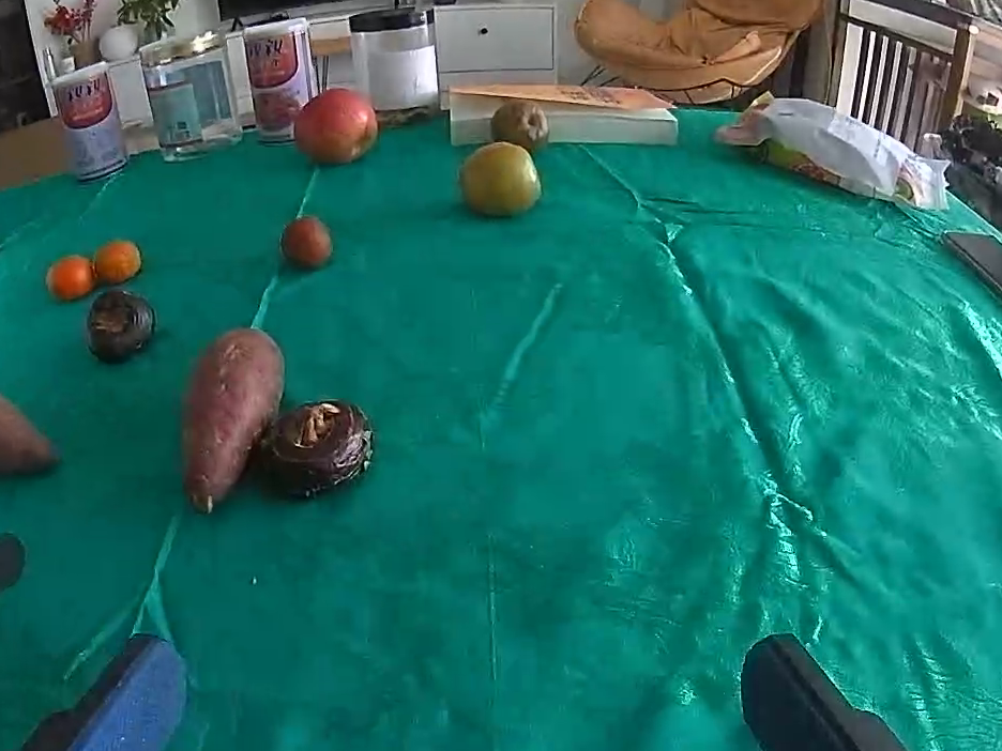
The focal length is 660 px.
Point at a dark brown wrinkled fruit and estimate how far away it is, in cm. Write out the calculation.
Position in the image: (316, 449)
Endpoints: (262, 468), (369, 426)
Span in pixels = √((369 − 262)² + (468 − 426)²) = 115 px
Physical span ≈ 4.4 cm
Depth = focal length × physical span ÷ span in pixels = 660 × 4.4 ÷ 115 = 25.3 cm
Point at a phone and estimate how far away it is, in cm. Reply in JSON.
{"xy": [993, 261], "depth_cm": 37.6}
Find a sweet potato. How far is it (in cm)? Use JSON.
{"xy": [232, 396], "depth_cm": 24.5}
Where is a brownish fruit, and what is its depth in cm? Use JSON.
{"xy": [303, 236], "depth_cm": 36.6}
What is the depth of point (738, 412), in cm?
27.2
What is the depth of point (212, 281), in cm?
37.9
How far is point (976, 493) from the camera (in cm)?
22.8
